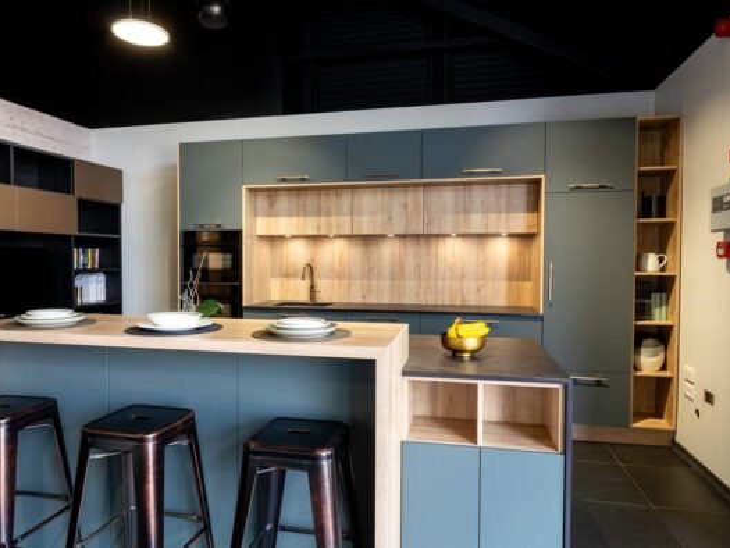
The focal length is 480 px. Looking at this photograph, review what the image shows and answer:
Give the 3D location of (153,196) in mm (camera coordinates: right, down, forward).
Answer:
(-2201, -804, 4928)

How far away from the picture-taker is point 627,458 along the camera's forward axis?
340 centimetres

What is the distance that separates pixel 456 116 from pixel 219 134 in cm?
234

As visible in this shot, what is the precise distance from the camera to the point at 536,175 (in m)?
3.73

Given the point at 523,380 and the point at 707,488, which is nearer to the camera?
the point at 523,380

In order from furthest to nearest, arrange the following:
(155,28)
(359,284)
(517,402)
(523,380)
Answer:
(359,284) → (155,28) → (517,402) → (523,380)

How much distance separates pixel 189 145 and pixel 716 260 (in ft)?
13.5

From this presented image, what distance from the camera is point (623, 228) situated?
3.60 m

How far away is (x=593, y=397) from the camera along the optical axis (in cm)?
365

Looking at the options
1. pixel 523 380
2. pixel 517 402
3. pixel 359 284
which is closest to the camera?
pixel 523 380

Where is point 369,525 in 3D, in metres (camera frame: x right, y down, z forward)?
(0.02, 1.01, 1.93)

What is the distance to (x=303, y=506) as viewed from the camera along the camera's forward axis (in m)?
1.95

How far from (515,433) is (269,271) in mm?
3163

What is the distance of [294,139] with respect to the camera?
4.12 m

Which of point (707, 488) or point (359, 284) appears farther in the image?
point (359, 284)

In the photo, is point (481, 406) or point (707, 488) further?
point (707, 488)

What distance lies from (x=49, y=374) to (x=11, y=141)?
3.04m

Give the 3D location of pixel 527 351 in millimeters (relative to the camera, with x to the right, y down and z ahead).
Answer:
(745, 353, 2223)

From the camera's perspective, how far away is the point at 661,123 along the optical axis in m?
3.71

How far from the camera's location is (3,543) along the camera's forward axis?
1.84m

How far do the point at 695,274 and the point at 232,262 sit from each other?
355cm

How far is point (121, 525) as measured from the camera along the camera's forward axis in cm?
210

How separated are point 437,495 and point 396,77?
12.7 ft
